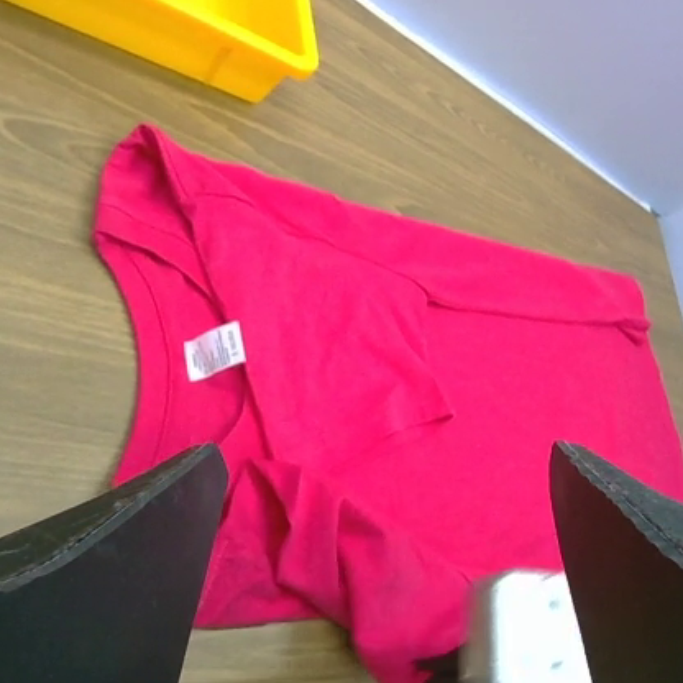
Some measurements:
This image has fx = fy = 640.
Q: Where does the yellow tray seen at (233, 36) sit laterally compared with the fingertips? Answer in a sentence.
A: Measured left/right from the fingertips, the yellow tray seen at (233, 36) sits 106 mm left.
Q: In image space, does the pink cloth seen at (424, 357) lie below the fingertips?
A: No.
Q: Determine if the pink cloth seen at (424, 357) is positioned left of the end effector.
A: No.
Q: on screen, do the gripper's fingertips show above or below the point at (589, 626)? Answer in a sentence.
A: In the shot, the gripper's fingertips are above the point at (589, 626).
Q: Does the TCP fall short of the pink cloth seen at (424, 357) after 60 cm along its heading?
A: No.
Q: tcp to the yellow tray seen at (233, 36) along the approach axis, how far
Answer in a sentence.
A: In the gripper's forward direction, the gap from the tips to the yellow tray seen at (233, 36) measures 348 mm.
